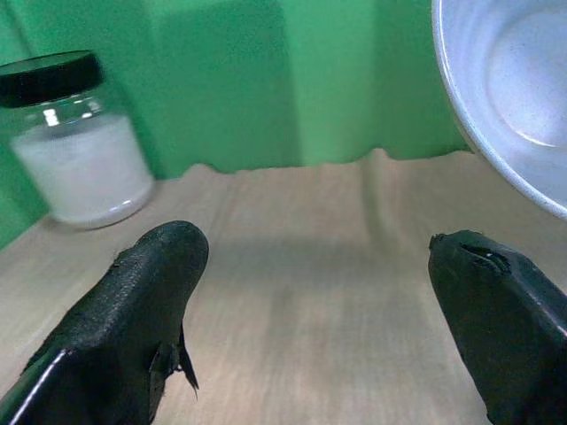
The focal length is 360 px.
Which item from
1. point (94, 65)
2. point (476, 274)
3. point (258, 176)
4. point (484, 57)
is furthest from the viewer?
point (258, 176)

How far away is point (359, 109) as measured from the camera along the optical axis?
0.394 m

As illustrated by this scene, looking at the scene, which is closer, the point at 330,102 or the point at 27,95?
the point at 27,95

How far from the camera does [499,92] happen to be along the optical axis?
17.2 centimetres

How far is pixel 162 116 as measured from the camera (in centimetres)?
41.5

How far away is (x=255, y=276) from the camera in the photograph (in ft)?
0.960

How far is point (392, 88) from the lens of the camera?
379mm

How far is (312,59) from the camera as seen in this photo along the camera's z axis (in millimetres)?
369

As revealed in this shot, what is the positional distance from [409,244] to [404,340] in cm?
9.7

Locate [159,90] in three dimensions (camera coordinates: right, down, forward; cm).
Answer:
(-14.0, -13.6, 39.9)

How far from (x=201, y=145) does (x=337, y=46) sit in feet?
0.624

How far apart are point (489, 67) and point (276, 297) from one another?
19.6 cm

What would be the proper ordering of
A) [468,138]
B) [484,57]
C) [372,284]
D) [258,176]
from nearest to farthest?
1. [468,138]
2. [484,57]
3. [372,284]
4. [258,176]

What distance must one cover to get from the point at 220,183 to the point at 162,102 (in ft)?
0.365

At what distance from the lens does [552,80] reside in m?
0.169

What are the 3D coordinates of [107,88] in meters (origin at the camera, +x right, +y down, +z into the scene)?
(-0.186, -0.131, 0.376)

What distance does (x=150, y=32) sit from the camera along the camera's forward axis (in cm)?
36.6

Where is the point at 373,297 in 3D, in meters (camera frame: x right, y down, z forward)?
(0.063, 0.061, 0.259)

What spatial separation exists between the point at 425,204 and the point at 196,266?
11.90 inches

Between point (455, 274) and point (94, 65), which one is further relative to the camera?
point (94, 65)

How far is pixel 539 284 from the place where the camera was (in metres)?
0.068

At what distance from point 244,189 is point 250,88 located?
0.110 meters

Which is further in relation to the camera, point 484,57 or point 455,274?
point 484,57
